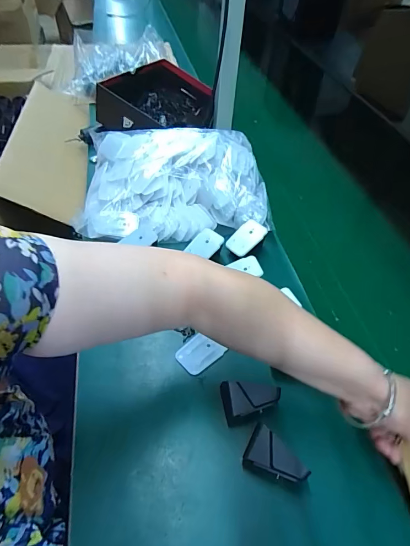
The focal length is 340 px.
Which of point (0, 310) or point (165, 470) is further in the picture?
point (165, 470)

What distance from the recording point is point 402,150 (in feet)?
3.332

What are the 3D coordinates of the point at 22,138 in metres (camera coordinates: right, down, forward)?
(-0.544, -0.402, 1.018)

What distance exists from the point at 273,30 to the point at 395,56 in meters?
0.558

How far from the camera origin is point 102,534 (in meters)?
0.332

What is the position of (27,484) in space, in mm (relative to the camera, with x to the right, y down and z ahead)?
(-139, 165, 266)

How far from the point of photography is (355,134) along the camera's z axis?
1158 mm

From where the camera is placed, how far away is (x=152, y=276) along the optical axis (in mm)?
288

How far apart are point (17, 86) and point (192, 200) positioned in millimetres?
647

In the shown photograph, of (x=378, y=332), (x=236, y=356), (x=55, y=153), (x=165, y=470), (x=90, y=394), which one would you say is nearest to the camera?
(x=165, y=470)

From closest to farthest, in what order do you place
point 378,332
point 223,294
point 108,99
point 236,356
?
point 223,294 → point 236,356 → point 378,332 → point 108,99

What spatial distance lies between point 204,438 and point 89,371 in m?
0.164

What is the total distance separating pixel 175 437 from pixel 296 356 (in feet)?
0.581

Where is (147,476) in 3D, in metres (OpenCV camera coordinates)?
(-0.062, 0.219, 0.367)

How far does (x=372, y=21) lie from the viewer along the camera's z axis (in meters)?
1.323

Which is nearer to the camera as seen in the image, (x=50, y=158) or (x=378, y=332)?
(x=378, y=332)

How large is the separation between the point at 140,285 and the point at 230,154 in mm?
444

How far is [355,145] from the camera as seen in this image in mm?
1175

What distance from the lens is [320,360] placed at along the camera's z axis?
1.075 feet

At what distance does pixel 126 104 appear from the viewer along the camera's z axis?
28.00 inches

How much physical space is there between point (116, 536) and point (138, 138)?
614 mm

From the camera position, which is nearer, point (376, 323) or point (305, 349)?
point (305, 349)

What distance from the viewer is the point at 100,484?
0.360 meters
